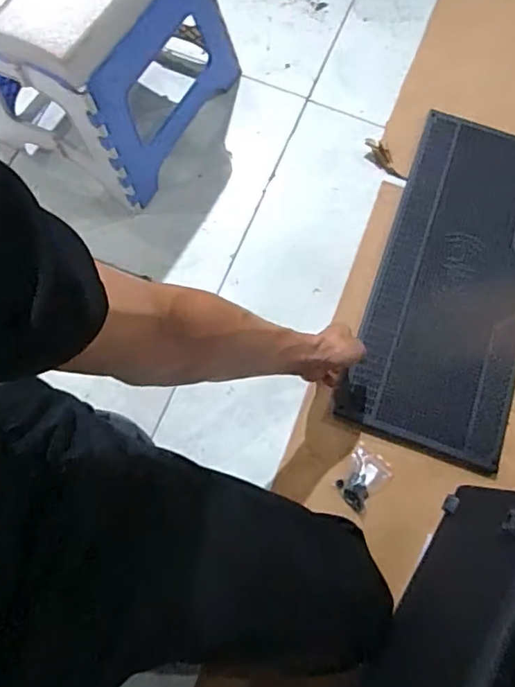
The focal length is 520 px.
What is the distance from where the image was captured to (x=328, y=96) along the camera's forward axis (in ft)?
2.760

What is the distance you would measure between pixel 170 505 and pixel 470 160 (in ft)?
2.208

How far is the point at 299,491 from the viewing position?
2.383 feet

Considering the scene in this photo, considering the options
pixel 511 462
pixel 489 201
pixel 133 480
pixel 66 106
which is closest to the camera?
pixel 133 480

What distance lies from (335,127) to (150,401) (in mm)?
523

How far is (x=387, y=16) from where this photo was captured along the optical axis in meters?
0.867

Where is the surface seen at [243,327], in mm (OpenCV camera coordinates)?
(-10, -17, 444)

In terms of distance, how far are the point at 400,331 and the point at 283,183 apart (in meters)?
0.301

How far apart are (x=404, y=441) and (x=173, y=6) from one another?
0.658m

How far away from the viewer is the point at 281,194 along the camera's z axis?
2.696 ft

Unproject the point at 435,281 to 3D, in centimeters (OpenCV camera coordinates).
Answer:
(27.0, -9.8, 76.6)

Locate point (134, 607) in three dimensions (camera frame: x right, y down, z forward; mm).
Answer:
(-107, 229, 509)

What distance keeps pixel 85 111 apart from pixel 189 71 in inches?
11.95

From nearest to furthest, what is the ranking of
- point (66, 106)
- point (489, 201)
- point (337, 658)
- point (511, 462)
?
point (337, 658)
point (66, 106)
point (511, 462)
point (489, 201)

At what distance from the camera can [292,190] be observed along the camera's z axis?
82.2cm

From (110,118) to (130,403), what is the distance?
37.6 centimetres

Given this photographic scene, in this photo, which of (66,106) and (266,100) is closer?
(66,106)

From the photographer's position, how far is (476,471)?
0.709m

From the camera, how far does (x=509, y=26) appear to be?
0.879 m

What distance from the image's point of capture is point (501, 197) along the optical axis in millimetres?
783

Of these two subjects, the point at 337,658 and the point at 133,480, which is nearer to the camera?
the point at 133,480

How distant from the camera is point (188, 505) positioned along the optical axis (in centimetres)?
52.2

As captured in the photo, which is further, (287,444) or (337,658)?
(287,444)
